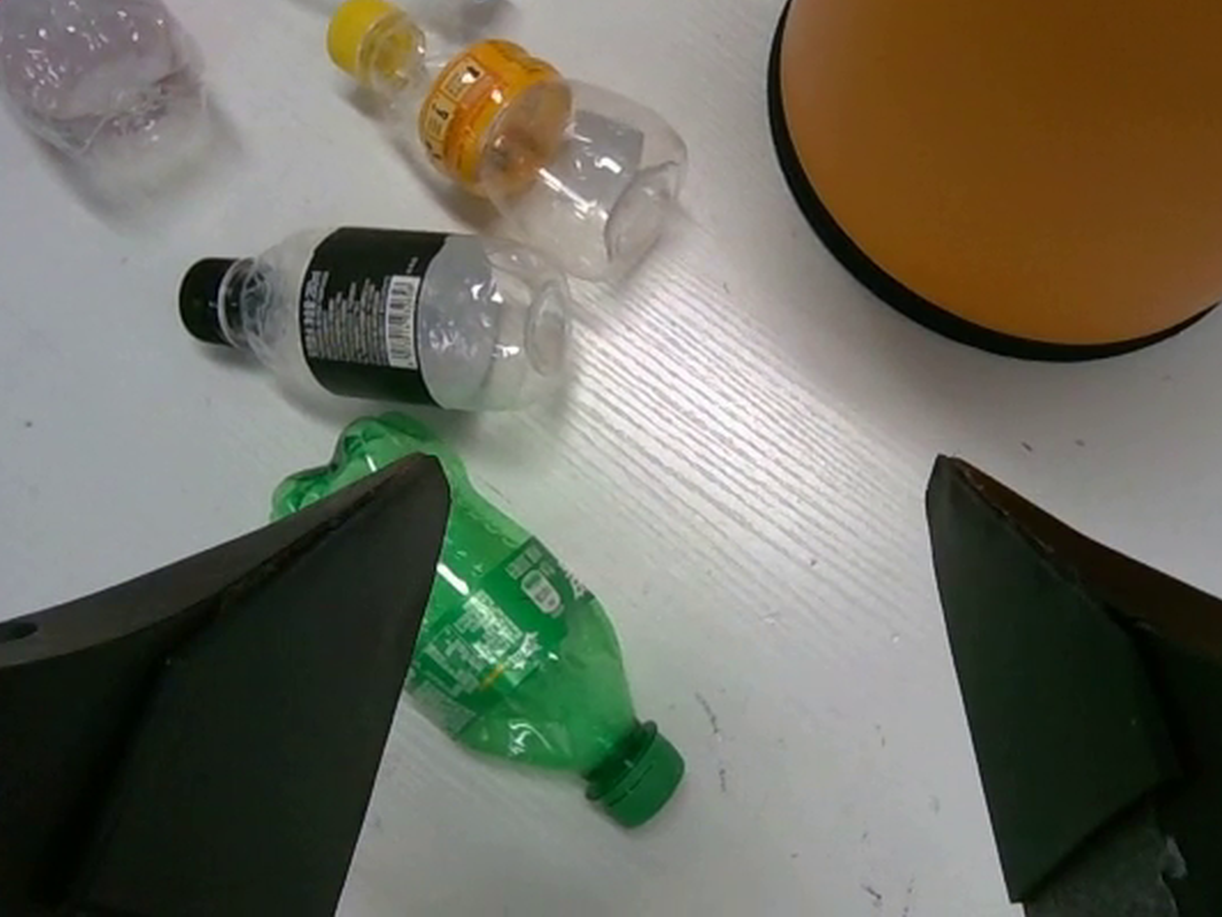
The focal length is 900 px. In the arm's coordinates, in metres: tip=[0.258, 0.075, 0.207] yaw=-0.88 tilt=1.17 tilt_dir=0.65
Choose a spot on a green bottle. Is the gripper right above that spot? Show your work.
Green bottle: pixel (517, 669)
Spot straight below the gripper: (663, 566)
Error right in the picture ≈ -0.044 m
Error up in the picture ≈ -0.036 m
Picture right, in the arm's axes = (cos(yaw), sin(yaw)) = (cos(-0.88), sin(-0.88)) = (0.637, -0.771)
Picture up, in the arm's axes = (-sin(yaw), cos(yaw)) = (0.771, 0.637)
Move = error right × picture right + error up × picture up = -0.044 × (0.637, -0.771) + (-0.036) × (0.771, 0.637) = (-0.056, 0.011) m
Target = tip + move = (0.258, 0.075) + (-0.056, 0.011) = (0.202, 0.086) m
Distance to move = √((-0.056)² + 0.011²) = 0.057 m
Lined up (within 0.02 m)? 0.057 ≥ 0.02, so no
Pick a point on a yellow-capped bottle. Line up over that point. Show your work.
Yellow-capped bottle: pixel (577, 168)
Spot straight below the gripper: (663, 566)
Error right in the picture ≈ -0.034 m
Error up in the picture ≈ 0.132 m
Picture right, in the arm's axes = (cos(yaw), sin(yaw)) = (cos(-0.88), sin(-0.88)) = (0.637, -0.771)
Picture up, in the arm's axes = (-sin(yaw), cos(yaw)) = (0.771, 0.637)
Move = error right × picture right + error up × picture up = -0.034 × (0.637, -0.771) + 0.132 × (0.771, 0.637) = (0.080, 0.110) m
Target = tip + move = (0.258, 0.075) + (0.080, 0.110) = (0.338, 0.185) m
Distance to move = √(0.080² + 0.110²) = 0.136 m
Lined up to begin with (within 0.02 m)? 0.136 ≥ 0.02, so no
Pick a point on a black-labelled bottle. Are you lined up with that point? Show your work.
Black-labelled bottle: pixel (410, 318)
Spot straight below the gripper: (663, 566)
Error right in the picture ≈ -0.083 m
Error up in the picture ≈ 0.071 m
Picture right, in the arm's axes = (cos(yaw), sin(yaw)) = (cos(-0.88), sin(-0.88)) = (0.637, -0.771)
Picture up, in the arm's axes = (-sin(yaw), cos(yaw)) = (0.771, 0.637)
Move = error right × picture right + error up × picture up = -0.083 × (0.637, -0.771) + 0.071 × (0.771, 0.637) = (0.002, 0.109) m
Target = tip + move = (0.258, 0.075) + (0.002, 0.109) = (0.260, 0.184) m
Distance to move = √(0.002² + 0.109²) = 0.109 m
Lined up (within 0.02 m)? 0.109 ≥ 0.02, so no
